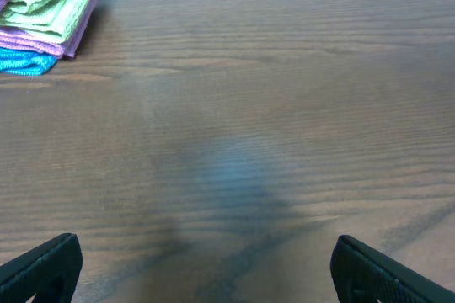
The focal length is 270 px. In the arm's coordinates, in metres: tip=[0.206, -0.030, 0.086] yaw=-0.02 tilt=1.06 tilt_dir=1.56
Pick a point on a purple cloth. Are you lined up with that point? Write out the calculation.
Purple cloth: pixel (10, 38)
Going straight down, the gripper lands at: (202, 290)
Offset right in the picture ≈ -0.185 m
Offset up in the picture ≈ 0.207 m
Picture right, in the arm's axes = (cos(yaw), sin(yaw)) = (cos(-0.02), sin(-0.02)) = (1.000, -0.020)
Picture up, in the arm's axes = (-sin(yaw), cos(yaw)) = (0.020, 1.000)
Move = offset right × picture right + offset up × picture up = -0.185 × (1.000, -0.020) + 0.207 × (0.020, 1.000) = (-0.181, 0.211) m
New position = tip + move = (0.206, -0.030) + (-0.181, 0.211) = (0.025, 0.181) m
Length of the move = √((-0.181)² + 0.211²) = 0.278 m
Lined up (within 0.02 m)? 0.278 ≥ 0.02, so no
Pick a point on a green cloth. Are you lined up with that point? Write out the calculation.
Green cloth: pixel (49, 23)
Going straight down, the gripper lands at: (202, 290)
Offset right in the picture ≈ -0.147 m
Offset up in the picture ≈ 0.217 m
Picture right, in the arm's axes = (cos(yaw), sin(yaw)) = (cos(-0.02), sin(-0.02)) = (1.000, -0.020)
Picture up, in the arm's axes = (-sin(yaw), cos(yaw)) = (0.020, 1.000)
Move = offset right × picture right + offset up × picture up = -0.147 × (1.000, -0.020) + 0.217 × (0.020, 1.000) = (-0.143, 0.220) m
New position = tip + move = (0.206, -0.030) + (-0.143, 0.220) = (0.063, 0.190) m
Length of the move = √((-0.143)² + 0.220²) = 0.262 m
Lined up (within 0.02 m)? 0.262 ≥ 0.02, so no
